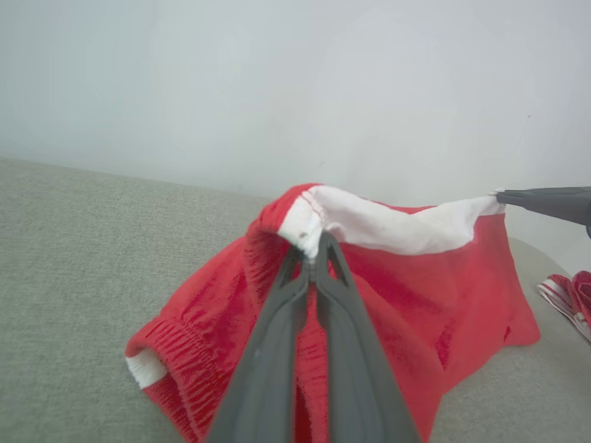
[INFO] point (48,353) z-depth: 143 mm
[INFO] the pale wall at (221,80) distance to camera: 410 mm
[INFO] lens-to-point (417,49) distance: 444 mm
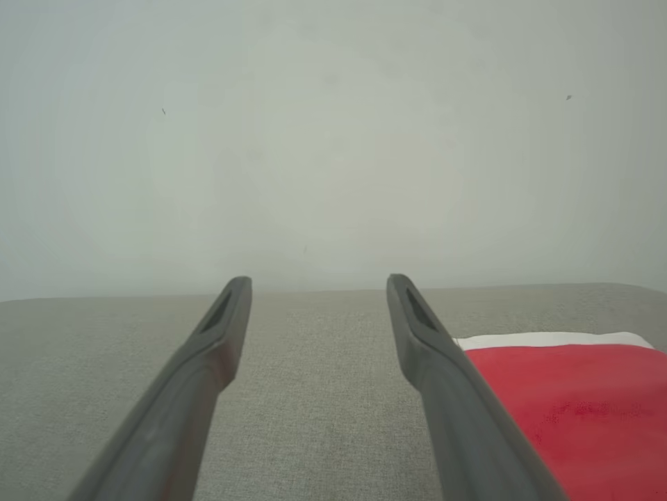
[INFO] point (57,53) z-depth: 511 mm
[INFO] point (566,111) distance to camera: 460 mm
[INFO] lens-to-point (274,456) distance: 230 mm
